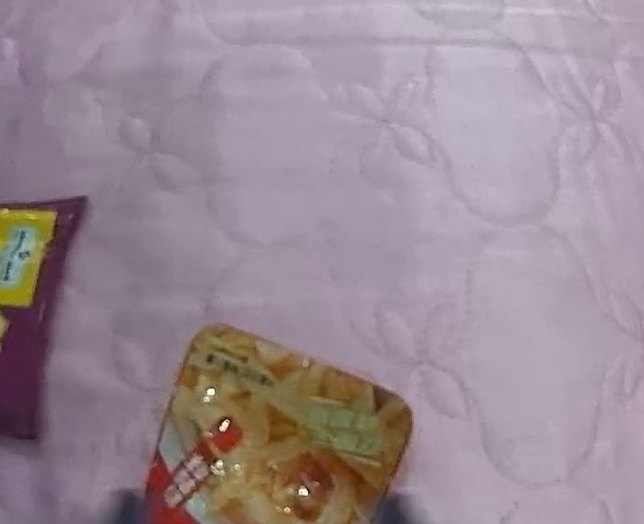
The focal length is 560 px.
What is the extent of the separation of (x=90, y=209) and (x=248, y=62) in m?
0.069

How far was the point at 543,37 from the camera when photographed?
17.9cm

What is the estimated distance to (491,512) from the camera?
5.21 inches

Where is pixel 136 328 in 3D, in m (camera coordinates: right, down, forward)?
(-0.051, 0.018, 0.148)

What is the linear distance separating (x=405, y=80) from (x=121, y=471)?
144mm

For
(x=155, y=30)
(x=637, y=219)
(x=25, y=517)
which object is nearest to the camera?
(x=25, y=517)

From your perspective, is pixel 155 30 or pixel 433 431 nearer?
pixel 433 431

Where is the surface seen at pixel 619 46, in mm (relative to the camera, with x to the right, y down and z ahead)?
(113, -85, 180)

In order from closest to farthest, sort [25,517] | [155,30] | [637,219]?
[25,517] < [637,219] < [155,30]

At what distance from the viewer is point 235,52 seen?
17.6 centimetres

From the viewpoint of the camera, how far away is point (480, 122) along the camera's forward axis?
16.7cm

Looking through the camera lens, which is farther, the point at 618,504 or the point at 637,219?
the point at 637,219

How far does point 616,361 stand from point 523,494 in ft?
0.154

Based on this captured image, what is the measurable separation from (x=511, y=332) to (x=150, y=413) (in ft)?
0.330

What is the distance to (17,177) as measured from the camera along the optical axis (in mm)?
164

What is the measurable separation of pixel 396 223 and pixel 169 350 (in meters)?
0.072

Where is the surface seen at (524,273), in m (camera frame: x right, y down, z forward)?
(0.058, 0.002, 0.152)

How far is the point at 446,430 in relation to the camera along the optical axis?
139mm

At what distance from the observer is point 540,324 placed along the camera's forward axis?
148mm

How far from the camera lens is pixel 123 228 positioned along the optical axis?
6.18 inches

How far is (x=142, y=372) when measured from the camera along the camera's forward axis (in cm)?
14.4

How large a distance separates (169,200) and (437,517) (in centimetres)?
11.5

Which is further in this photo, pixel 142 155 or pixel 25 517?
pixel 142 155
